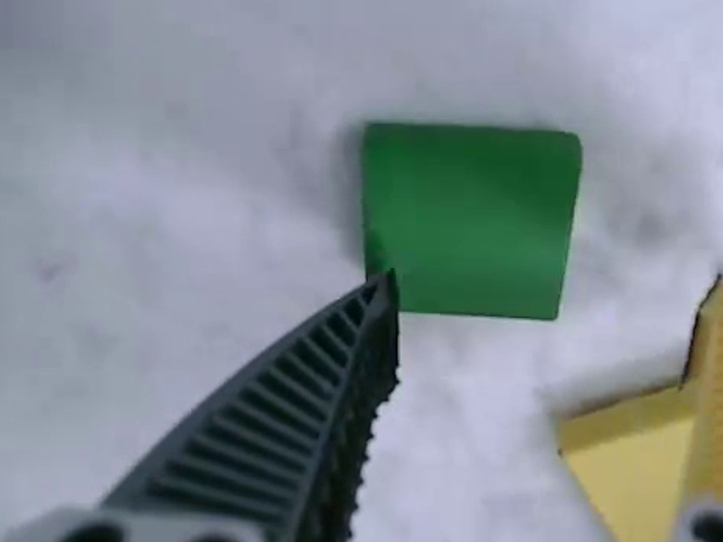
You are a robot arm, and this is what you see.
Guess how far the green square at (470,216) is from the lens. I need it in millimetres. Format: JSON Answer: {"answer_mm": 119}
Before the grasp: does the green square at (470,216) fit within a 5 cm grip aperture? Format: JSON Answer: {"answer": true}
